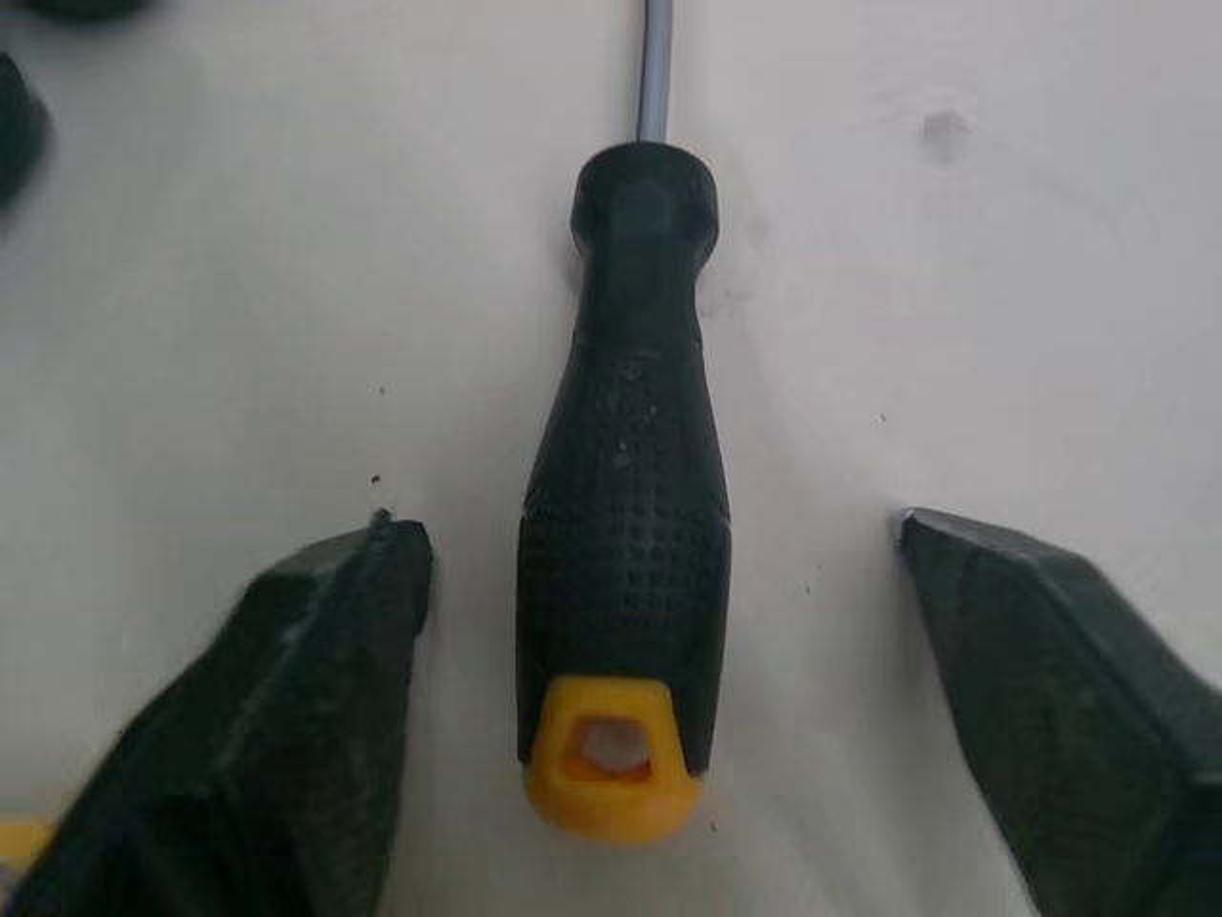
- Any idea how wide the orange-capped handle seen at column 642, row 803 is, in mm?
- 16mm
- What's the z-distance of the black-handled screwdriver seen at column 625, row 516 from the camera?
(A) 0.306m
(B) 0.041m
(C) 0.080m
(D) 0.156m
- (C) 0.080m
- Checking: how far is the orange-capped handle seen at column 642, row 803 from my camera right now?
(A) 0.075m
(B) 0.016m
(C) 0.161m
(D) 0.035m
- (A) 0.075m
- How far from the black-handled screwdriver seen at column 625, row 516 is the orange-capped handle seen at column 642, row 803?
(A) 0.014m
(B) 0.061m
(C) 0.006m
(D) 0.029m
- (D) 0.029m
